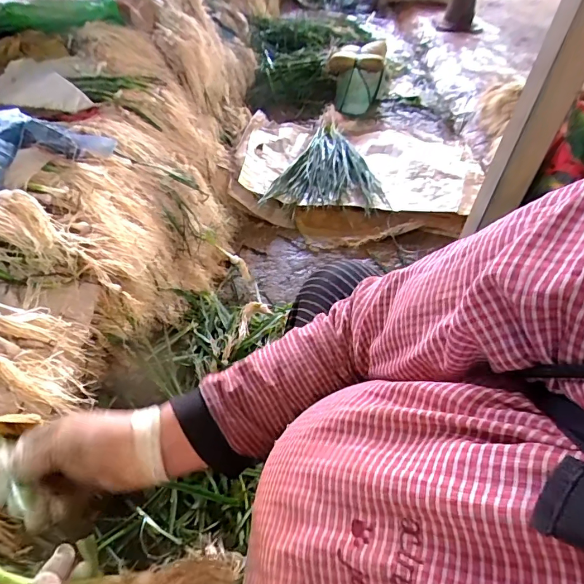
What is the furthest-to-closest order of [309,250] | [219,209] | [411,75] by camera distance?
[411,75]
[309,250]
[219,209]

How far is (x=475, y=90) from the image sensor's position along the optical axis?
1859 mm

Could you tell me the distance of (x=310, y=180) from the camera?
1388mm

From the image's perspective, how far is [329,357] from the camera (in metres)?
0.385

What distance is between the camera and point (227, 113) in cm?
141.9

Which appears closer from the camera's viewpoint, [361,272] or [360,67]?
[361,272]

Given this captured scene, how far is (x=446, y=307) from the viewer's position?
0.272 metres

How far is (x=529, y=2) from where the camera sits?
2229mm

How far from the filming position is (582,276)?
18.0cm

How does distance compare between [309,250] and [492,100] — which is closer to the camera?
[309,250]

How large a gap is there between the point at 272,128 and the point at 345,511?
1483 mm

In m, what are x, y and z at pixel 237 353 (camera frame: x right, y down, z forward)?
(-0.103, 0.116, 0.811)

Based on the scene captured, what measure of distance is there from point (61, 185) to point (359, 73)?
126.7cm

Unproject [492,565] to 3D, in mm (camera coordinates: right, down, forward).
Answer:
(88, 120, 189)

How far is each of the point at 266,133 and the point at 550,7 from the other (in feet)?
5.893

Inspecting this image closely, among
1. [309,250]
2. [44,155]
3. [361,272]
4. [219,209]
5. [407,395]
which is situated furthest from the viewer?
[309,250]

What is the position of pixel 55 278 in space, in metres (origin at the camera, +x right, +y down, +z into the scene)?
(-0.326, -0.018, 0.591)

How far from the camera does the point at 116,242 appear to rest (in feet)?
2.194

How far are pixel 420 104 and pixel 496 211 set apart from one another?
3.378ft

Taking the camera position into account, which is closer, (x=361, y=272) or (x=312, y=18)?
(x=361, y=272)

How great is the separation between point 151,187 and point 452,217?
2.953 ft

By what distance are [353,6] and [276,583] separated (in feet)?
7.987

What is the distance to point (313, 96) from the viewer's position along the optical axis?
5.837ft
